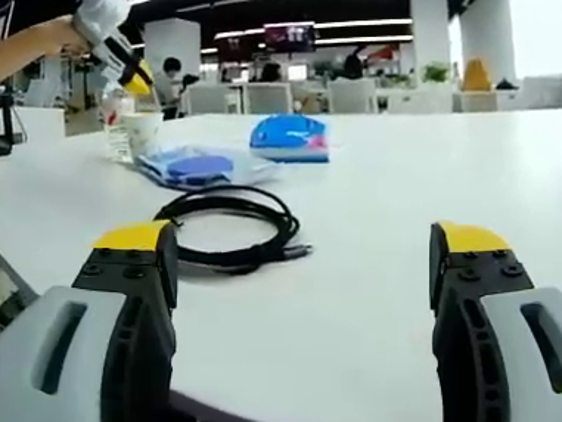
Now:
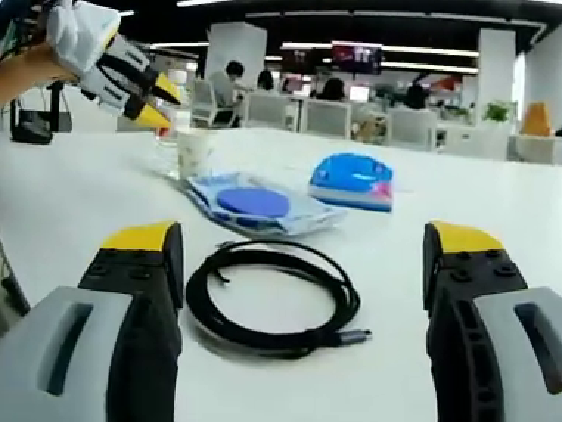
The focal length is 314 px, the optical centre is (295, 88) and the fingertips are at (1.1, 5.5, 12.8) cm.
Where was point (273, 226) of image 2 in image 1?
[218, 178]
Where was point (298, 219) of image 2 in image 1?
[240, 171]
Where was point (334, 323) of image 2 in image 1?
[277, 240]
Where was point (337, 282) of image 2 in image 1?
[278, 214]
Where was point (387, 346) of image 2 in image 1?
[328, 259]
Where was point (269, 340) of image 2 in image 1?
[221, 257]
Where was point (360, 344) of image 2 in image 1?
[303, 257]
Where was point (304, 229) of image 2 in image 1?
[246, 179]
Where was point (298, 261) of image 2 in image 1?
[242, 202]
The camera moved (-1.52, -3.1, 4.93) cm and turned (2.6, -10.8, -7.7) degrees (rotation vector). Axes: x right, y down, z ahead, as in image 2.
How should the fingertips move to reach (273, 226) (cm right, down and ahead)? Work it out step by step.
Match in image 1: (218, 178)
Lens distortion: too large to triangulate
Estimated depth ≈ 31.9 cm
Right of the camera ≈ -2.4 cm
Down from the camera ≈ 15.1 cm
From the fingertips = (right, down, depth) − fingertips = (-2.4, 15.1, 31.9) − (1.1, 5.5, 12.8) = (-3.5, 9.6, 19.1) cm
Between the fingers? no
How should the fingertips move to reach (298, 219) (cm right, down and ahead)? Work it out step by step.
Match in image 1: (240, 171)
Lens distortion: too large to triangulate
Estimated depth ≈ 32.7 cm
Right of the camera ≈ 0.3 cm
Down from the camera ≈ 14.5 cm
From the fingertips = (right, down, depth) − fingertips = (0.3, 14.5, 32.7) − (1.1, 5.5, 12.8) = (-0.8, 9.0, 19.9) cm
Between the fingers? no
